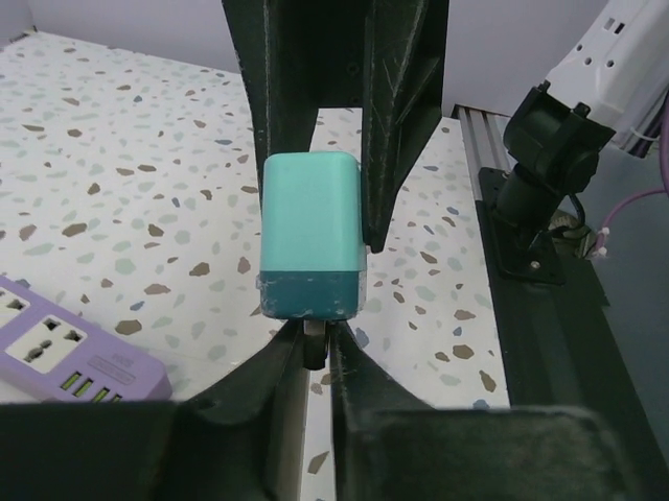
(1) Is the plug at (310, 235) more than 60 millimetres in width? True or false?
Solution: false
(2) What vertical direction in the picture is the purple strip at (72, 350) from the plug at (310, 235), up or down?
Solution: down
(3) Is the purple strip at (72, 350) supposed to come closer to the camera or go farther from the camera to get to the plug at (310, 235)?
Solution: closer
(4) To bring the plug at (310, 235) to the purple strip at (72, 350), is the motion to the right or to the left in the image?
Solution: left
